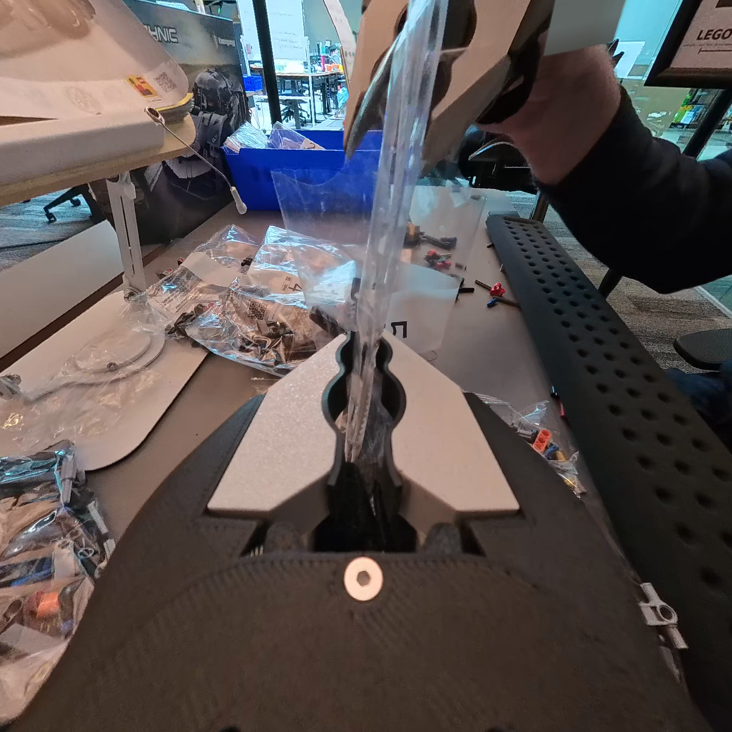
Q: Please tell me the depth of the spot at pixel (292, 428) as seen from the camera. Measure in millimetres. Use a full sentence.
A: Looking through the camera, the spot at pixel (292, 428) is about 82 millimetres away.
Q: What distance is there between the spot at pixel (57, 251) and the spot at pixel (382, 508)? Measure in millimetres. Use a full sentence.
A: The spot at pixel (57, 251) and the spot at pixel (382, 508) are 604 millimetres apart.
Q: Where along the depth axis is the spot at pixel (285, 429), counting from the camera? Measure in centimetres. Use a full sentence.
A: The depth of the spot at pixel (285, 429) is 8.2 centimetres.
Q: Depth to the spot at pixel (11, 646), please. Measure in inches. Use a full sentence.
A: The distance between the lens and the spot at pixel (11, 646) is 5.3 inches.
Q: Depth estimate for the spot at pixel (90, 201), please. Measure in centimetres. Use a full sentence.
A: The spot at pixel (90, 201) is at a depth of 244.7 centimetres.
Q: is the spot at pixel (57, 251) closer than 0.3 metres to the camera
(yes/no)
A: no
